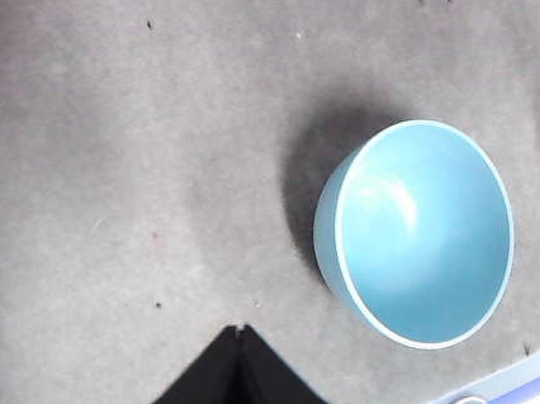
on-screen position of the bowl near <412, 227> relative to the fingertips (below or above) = above
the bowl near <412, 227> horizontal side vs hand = right
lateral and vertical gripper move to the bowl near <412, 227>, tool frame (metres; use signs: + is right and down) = 0.111, 0.057
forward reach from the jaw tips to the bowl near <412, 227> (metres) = 0.240
